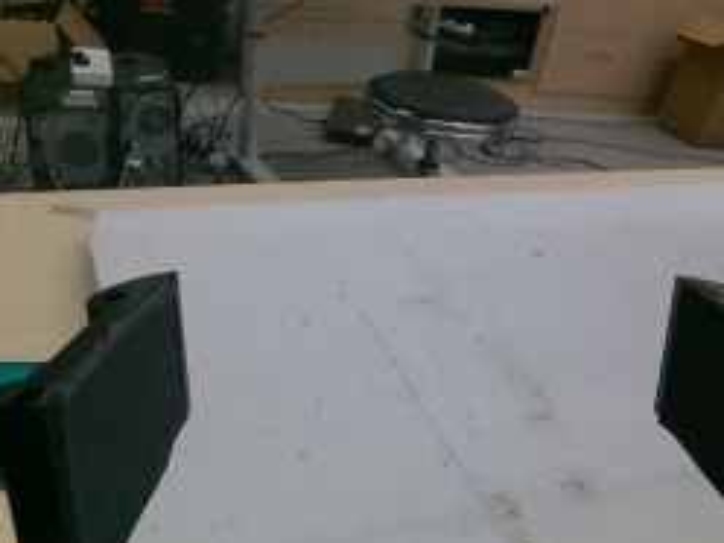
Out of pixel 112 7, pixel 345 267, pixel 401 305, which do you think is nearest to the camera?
pixel 401 305

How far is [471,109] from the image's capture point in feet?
4.154

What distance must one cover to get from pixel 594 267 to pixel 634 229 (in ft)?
0.277

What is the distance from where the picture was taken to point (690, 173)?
622mm

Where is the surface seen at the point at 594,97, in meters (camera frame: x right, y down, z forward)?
(1.125, -0.841, 3.073)

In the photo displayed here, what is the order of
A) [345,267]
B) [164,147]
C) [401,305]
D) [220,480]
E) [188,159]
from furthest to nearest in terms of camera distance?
[188,159] > [164,147] > [345,267] > [401,305] > [220,480]

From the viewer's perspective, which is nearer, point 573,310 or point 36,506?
point 36,506

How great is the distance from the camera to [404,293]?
368mm

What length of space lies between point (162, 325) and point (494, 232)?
380mm

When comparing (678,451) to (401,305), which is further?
(401,305)

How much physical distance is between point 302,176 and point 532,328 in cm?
175.5

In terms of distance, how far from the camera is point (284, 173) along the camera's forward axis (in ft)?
6.753

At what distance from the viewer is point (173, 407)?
9.4 centimetres

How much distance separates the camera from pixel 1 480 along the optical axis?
71mm

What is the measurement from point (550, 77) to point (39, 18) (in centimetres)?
214.8

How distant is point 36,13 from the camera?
2.306 metres

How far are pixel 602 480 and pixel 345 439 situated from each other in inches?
4.32

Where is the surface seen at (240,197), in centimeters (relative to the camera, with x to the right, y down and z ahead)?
(-8.8, -5.4, 46.1)

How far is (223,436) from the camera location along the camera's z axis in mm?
260

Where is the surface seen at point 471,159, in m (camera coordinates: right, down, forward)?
(0.419, -0.429, 2.431)

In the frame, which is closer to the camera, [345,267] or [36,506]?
[36,506]

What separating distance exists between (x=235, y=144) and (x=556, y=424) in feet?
6.308

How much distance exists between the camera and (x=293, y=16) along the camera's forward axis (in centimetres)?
224.1
